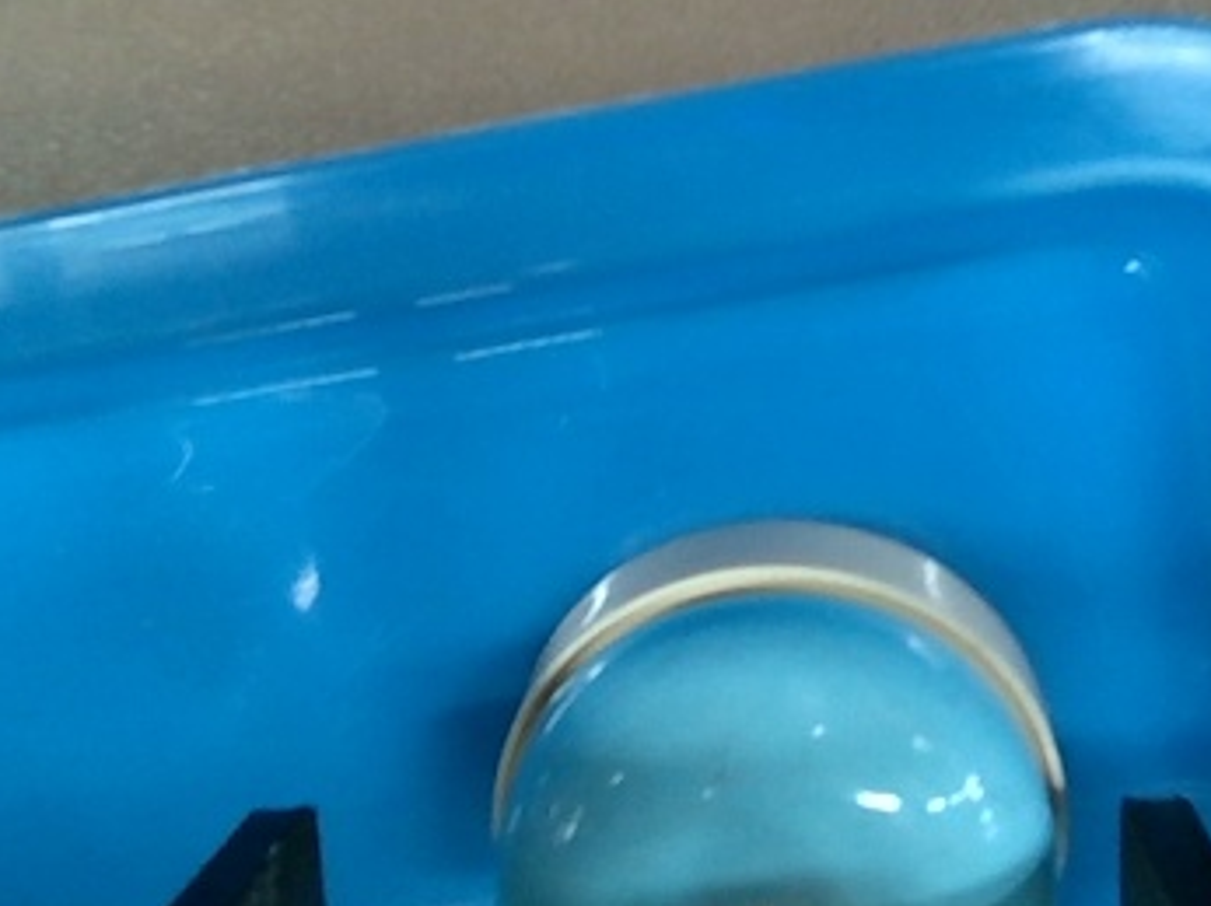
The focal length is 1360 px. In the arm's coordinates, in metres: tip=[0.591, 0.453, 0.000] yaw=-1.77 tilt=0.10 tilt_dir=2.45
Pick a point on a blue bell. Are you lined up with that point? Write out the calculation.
Blue bell: pixel (785, 820)
Going straight down, the gripper lands at: (720, 827)
Error right in the picture ≈ 0.010 m
Error up in the picture ≈ 0.021 m
Picture right, in the arm's axes = (cos(yaw), sin(yaw)) = (cos(-1.77), sin(-1.77)) = (-0.198, -0.980)
Picture up, in the arm's axes = (-sin(yaw), cos(yaw)) = (0.980, -0.198)
Move = error right · picture right + error up · picture up = 0.010 · (-0.198, -0.980) + 0.021 · (0.980, -0.198) = (0.019, -0.014) m
Target = tip + move = (0.591, 0.453) + (0.019, -0.014) = (0.610, 0.439) m
Length of the move = √(0.019² + (-0.014)²) = 0.024 m
Lined up (within 0.02 m)? 0.024 ≥ 0.02, so no
